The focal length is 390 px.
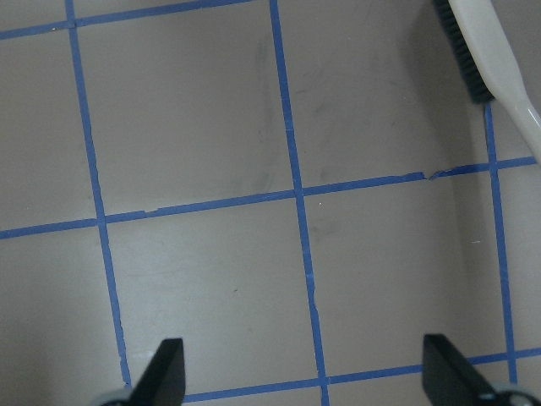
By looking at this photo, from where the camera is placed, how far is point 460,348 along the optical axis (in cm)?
49.1

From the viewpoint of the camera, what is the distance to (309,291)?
48.8 centimetres

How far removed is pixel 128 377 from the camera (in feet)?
1.63

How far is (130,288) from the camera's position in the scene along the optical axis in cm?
48.9

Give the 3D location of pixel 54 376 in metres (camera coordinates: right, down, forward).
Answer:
(-0.283, 0.225, 0.496)

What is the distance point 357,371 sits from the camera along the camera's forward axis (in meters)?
0.49

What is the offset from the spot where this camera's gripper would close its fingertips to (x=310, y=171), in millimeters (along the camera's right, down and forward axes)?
(32, -96, 319)

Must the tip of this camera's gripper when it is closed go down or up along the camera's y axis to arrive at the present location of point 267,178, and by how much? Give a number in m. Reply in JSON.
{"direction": "up", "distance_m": 0.087}

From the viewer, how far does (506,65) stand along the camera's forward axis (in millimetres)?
414

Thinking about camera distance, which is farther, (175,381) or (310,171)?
(310,171)

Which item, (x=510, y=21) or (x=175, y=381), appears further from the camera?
(x=510, y=21)

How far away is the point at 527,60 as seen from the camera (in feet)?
1.54

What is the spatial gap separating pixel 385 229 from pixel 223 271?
0.682 ft

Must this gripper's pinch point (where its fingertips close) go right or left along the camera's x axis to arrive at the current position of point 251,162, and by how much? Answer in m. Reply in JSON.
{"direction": "left", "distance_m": 0.040}

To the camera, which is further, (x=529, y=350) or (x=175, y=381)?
(x=529, y=350)

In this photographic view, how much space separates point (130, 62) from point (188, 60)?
0.231 ft

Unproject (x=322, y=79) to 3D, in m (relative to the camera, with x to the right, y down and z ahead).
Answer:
(0.056, -0.145, 0.472)

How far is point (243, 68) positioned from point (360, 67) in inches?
5.53

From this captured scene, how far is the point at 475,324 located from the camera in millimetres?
489

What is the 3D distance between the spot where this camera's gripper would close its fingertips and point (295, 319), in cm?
34.3

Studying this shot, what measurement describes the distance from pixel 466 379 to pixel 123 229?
1.455ft

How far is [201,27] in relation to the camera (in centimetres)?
46.8

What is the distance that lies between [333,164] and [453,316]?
244mm

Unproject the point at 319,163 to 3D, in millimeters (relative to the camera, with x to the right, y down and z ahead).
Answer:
(53, -45, 478)

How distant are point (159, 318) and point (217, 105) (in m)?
0.28
